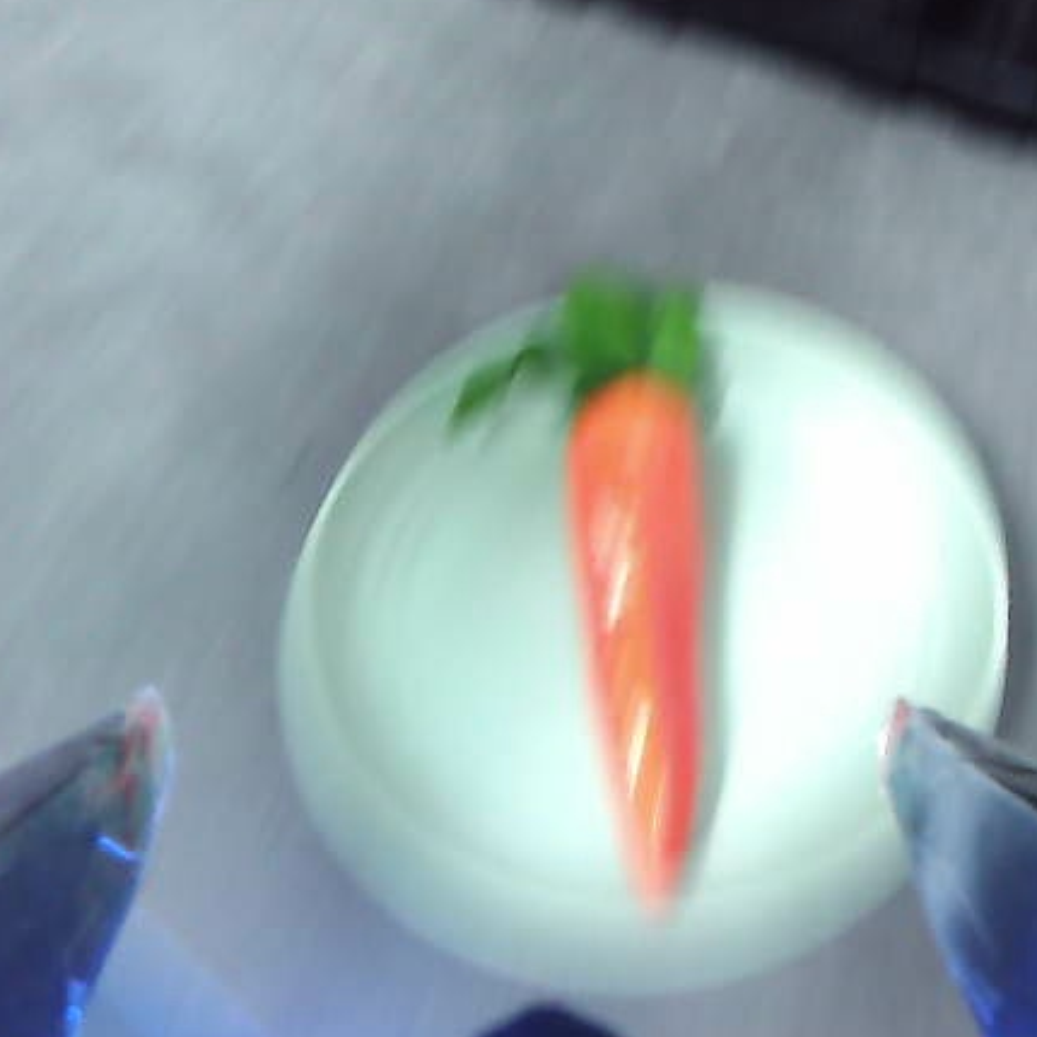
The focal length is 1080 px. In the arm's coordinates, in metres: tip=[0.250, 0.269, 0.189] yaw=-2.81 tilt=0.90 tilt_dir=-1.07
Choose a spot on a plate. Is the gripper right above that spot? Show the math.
Plate: pixel (432, 674)
Where the gripper would land: (662, 941)
Offset right in the picture ≈ -0.065 m
Offset up in the picture ≈ 0.077 m
Picture right, in the arm's axes = (cos(yaw), sin(yaw)) = (cos(-2.81), sin(-2.81)) = (-0.946, -0.326)
Picture up, in the arm's axes = (-sin(yaw), cos(yaw)) = (0.326, -0.946)
Move = offset right * picture right + offset up * picture up = -0.065 * (-0.946, -0.326) + 0.077 * (0.326, -0.946) = (0.087, -0.052) m
New position = tip + move = (0.250, 0.269) + (0.087, -0.052) = (0.337, 0.217) m
Distance to move = sqrt(0.087^2 + (-0.052)^2) = 0.101 m
Lined up (within 0.02 m)? 0.101 >= 0.02, so no
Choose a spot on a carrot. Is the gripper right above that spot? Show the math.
Carrot: pixel (620, 341)
Where the gripper would land: (662, 941)
Offset right in the picture ≈ -0.001 m
Offset up in the picture ≈ 0.169 m
Picture right, in the arm's axes = (cos(yaw), sin(yaw)) = (cos(-2.81), sin(-2.81)) = (-0.946, -0.326)
Picture up, in the arm's axes = (-sin(yaw), cos(yaw)) = (0.326, -0.946)
Move = offset right * picture right + offset up * picture up = -0.001 * (-0.946, -0.326) + 0.169 * (0.326, -0.946) = (0.056, -0.160) m
New position = tip + move = (0.250, 0.269) + (0.056, -0.160) = (0.306, 0.109) m
Distance to move = sqrt(0.056^2 + (-0.160)^2) = 0.170 m
Lined up (within 0.02 m)? 0.170 >= 0.02, so no
